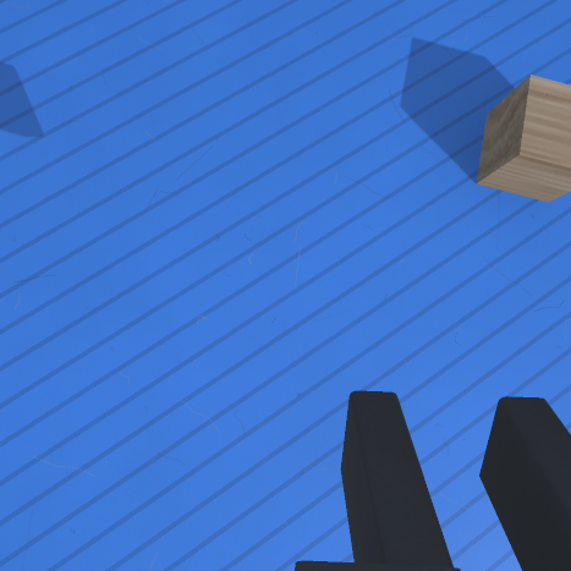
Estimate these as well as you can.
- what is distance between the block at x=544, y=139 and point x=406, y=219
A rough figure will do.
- 0.06 m
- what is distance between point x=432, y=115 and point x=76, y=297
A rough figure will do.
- 0.17 m
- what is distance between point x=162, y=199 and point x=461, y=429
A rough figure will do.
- 0.15 m
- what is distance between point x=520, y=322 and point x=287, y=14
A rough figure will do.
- 0.17 m
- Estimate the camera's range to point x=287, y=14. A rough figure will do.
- 0.24 m
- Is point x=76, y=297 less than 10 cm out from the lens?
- no
